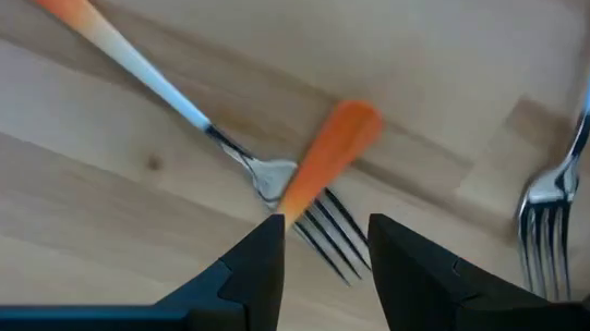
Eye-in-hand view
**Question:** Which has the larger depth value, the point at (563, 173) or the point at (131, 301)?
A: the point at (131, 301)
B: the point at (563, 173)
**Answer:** A

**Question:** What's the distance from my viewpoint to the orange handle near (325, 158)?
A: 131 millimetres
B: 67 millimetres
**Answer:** A

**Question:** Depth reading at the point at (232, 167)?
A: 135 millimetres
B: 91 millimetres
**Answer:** A

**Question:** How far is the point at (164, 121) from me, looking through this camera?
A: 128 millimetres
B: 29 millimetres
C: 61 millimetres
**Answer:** A

